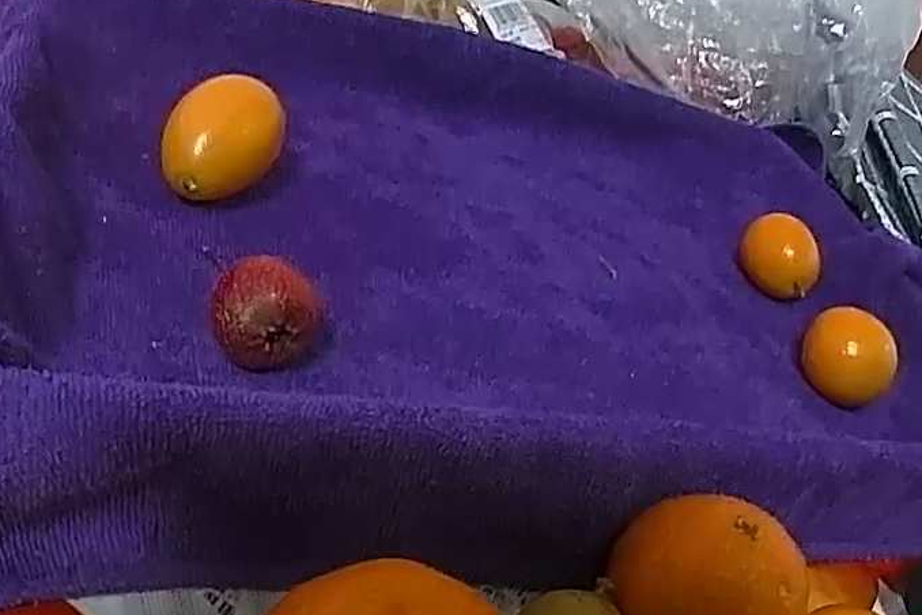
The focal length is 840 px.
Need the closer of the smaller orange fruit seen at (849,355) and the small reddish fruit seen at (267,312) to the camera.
The small reddish fruit.

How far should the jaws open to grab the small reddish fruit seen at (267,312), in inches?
About 0.9 inches.

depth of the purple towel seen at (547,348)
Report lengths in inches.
About 8.9 inches.

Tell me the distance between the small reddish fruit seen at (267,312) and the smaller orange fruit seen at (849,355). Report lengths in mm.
About 195 millimeters.

